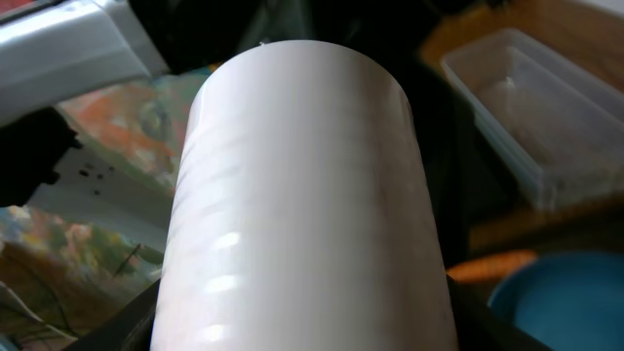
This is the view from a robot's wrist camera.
Q1. Does the spot at pixel column 329, row 172 or the spot at pixel column 25, row 277 sit farther from the camera?
A1. the spot at pixel column 25, row 277

Q2. Please report the distance between the lens and the spot at pixel column 305, row 182. Use cm. No need to be exact.
A2. approx. 6 centimetres

Q3. Given 10 centimetres, is the spot at pixel column 253, row 183 nearer the camera than that? Write 1 for yes and 0 for no.
A3. 1

Q4. What's the depth of the spot at pixel column 105, row 103 in this frame in cm? No need to be exact.
A4. approx. 93 centimetres

